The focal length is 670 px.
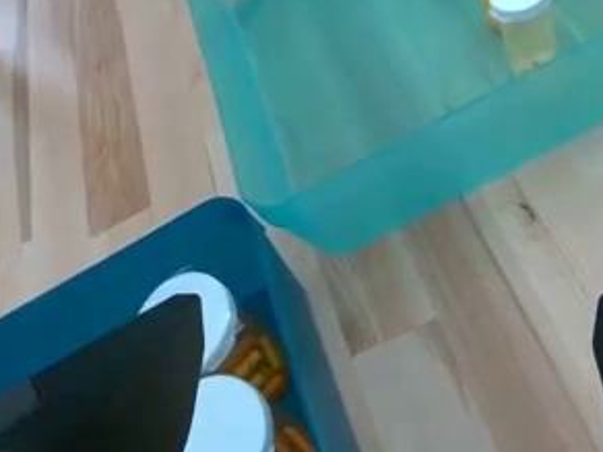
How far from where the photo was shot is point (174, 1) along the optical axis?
51.7 cm

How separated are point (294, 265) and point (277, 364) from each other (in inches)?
2.33

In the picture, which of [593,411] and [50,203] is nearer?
[593,411]

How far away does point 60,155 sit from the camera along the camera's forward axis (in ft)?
1.577

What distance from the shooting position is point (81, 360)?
0.277 ft

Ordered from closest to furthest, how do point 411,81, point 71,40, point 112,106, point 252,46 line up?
point 411,81, point 252,46, point 112,106, point 71,40

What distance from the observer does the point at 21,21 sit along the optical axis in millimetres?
605

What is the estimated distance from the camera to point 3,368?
35.0 cm

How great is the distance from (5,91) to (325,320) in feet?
1.230

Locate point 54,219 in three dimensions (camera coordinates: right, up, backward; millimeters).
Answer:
(-162, 4, -450)

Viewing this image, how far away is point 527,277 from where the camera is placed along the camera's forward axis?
0.961 feet

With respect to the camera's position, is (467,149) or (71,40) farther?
(71,40)

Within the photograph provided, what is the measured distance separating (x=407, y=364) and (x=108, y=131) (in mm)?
280

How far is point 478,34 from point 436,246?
0.437ft

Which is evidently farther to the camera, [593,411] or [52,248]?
[52,248]

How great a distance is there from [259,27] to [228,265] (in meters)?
0.196

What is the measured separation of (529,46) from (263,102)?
0.171m

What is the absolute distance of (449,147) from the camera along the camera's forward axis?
289 millimetres

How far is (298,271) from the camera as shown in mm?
348

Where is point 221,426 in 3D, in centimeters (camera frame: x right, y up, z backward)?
(-2.8, -7.2, -24.6)

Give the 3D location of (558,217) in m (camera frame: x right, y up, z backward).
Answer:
(0.117, 0.004, -0.300)

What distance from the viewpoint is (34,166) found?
49.0 cm

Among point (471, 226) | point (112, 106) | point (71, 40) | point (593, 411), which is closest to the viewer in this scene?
point (593, 411)
